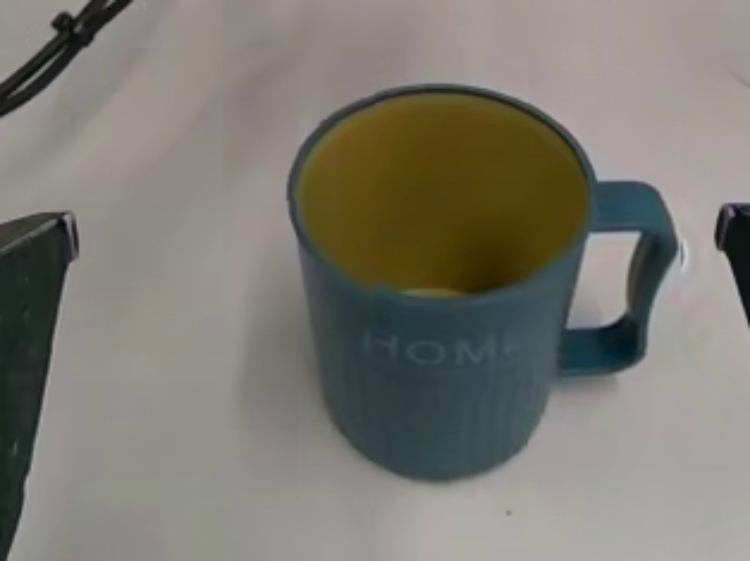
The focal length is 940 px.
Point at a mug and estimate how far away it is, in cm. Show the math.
Position in the image: (462, 371)
Opposite edges: (309, 304), (676, 240)
Apparent span = √((676 - 309)² + (304 - 240)²) = 373 px
Physical span ≈ 9.8 cm
Depth = focal length × physical span / apparent span = 940 × 9.8 / 373 = 24.7 cm
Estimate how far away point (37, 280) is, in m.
0.091
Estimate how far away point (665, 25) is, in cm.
44.5
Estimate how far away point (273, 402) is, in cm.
29.6
